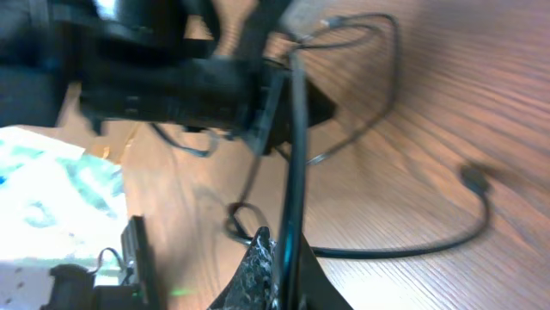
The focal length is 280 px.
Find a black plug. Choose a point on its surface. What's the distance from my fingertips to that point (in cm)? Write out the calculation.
Where the fingertips would meet: pixel (271, 256), depth ≈ 9.5 cm
Black plug: pixel (473, 176), depth ≈ 20.8 cm
Forward = object depth − fingertip depth = 20.8 − 9.5 = 11.3 cm
Right of the fingertips ≈ 15.1 cm
Down from the fingertips ≈ -1.8 cm
Straight-line distance = √(forward² + right² + down²) = √(11.3² + 15.1² + (-1.8)²) = 18.9 cm
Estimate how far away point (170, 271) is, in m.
0.46
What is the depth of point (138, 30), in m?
0.15
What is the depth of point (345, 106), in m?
0.32
